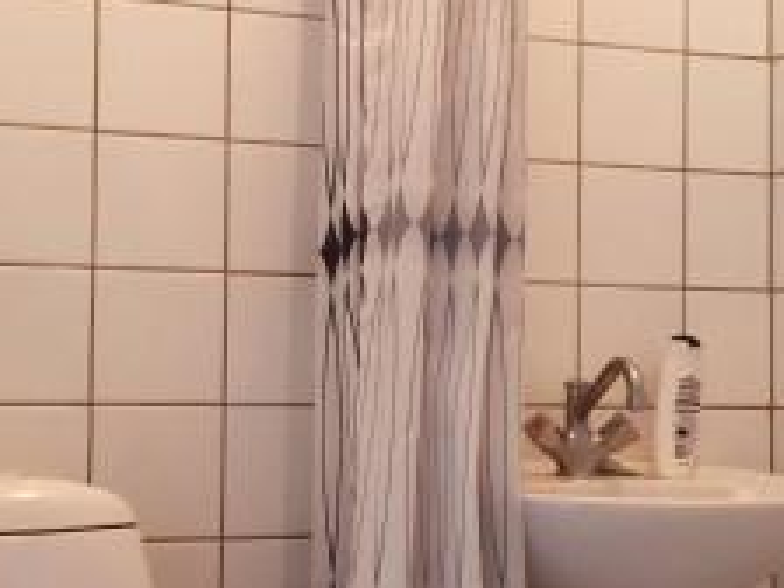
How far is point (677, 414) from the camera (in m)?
1.58
